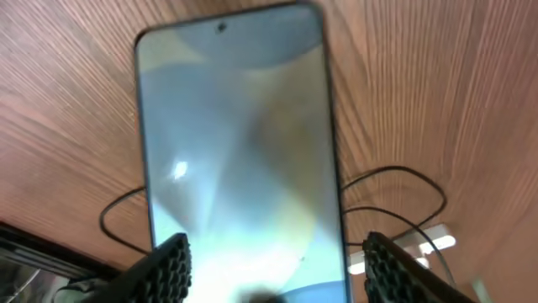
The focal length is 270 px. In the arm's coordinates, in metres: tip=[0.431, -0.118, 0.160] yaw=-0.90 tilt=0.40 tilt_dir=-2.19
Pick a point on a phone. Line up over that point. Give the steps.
Phone: pixel (236, 103)
Going straight down, the gripper lands at: (263, 216)
Error right in the image ≈ -0.007 m
Error up in the image ≈ 0.028 m
Image right, in the arm's axes = (cos(yaw), sin(yaw)) = (cos(-0.90), sin(-0.90)) = (0.622, -0.783)
Image up, in the arm's axes = (-sin(yaw), cos(yaw)) = (0.783, 0.622)
Move = error right × image right + error up × image up = -0.007 × (0.622, -0.783) + 0.028 × (0.783, 0.622) = (0.018, 0.023) m
New position = tip + move = (0.431, -0.118) + (0.018, 0.023) = (0.449, -0.095) m
Distance to move = √(0.018² + 0.023²) = 0.029 m
Lined up before moving (within 0.02 m)? 0.029 ≥ 0.02, so no
